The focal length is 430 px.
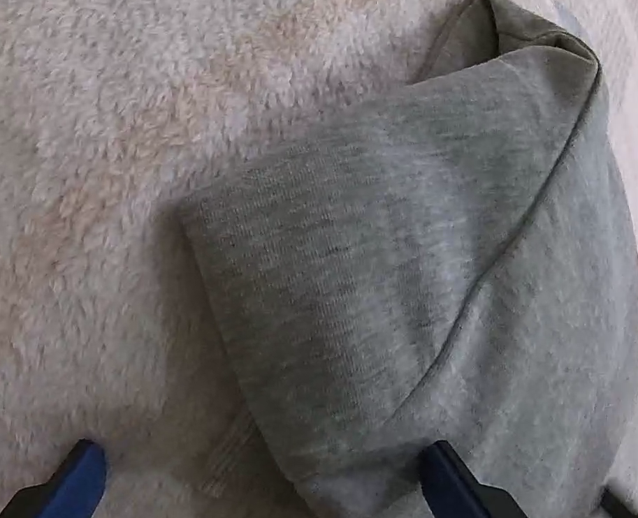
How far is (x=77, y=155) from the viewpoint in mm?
88

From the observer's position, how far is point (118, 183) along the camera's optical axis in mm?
94

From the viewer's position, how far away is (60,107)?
85 mm

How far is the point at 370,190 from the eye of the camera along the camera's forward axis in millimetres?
106

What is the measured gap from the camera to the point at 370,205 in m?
0.105

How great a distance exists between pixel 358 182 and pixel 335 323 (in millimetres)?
35

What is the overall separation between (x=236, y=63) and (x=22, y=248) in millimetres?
73

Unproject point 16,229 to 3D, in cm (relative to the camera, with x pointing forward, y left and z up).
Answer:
(8.2, 7.0, 1.0)

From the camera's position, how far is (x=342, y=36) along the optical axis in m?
0.128

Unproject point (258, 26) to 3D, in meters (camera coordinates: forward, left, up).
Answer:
(0.110, 0.015, 0.068)

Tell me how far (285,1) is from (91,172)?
0.254 ft

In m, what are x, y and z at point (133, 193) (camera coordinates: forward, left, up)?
(0.096, 0.044, 0.017)

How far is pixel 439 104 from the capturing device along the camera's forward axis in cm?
11.8

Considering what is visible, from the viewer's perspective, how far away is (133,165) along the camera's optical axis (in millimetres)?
95

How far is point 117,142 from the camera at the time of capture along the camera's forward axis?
93 millimetres
